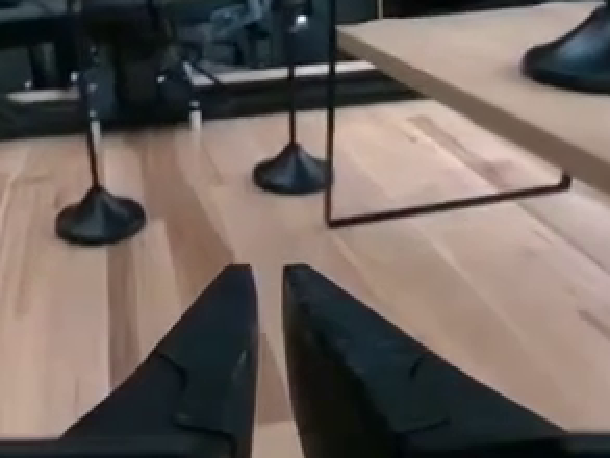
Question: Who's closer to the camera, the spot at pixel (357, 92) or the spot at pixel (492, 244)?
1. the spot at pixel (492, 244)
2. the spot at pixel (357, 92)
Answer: 1

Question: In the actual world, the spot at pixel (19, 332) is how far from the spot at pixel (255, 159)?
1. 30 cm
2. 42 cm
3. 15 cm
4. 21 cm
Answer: 1

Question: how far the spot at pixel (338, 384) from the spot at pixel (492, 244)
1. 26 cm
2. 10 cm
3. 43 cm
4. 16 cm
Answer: 3

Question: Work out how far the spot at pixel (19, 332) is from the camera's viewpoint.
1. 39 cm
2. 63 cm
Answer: 1

